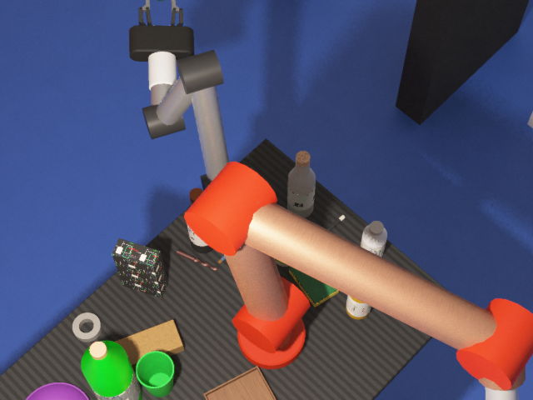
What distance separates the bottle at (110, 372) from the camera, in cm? 185
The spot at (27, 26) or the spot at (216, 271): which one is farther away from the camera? spot at (27, 26)
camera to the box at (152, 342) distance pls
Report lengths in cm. 210
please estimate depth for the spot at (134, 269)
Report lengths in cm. 208
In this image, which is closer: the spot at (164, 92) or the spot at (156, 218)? spot at (164, 92)
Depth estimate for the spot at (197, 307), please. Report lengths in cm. 218
